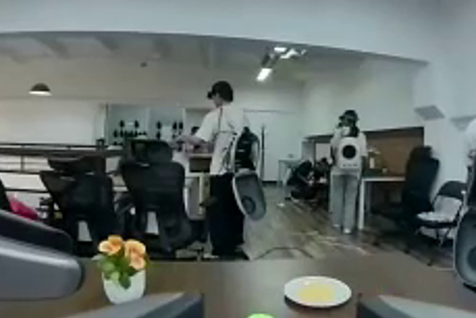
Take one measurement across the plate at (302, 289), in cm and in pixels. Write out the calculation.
Actual size ≈ 15.4 cm
Edges: (285, 293), (352, 293)
Apparent size = 352 − 285 = 67 px
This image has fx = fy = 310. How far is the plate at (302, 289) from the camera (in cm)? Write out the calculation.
Depth = focal length × actual size ÷ apparent size = 310 × 15.4 ÷ 67 = 71.3 cm
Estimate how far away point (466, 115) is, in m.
2.863
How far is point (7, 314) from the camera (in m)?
0.454
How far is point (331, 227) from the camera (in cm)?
407.7
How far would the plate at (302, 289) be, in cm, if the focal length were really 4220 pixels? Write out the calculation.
Depth = focal length × actual size ÷ apparent size = 4220 × 15.4 ÷ 67 = 970.0 cm
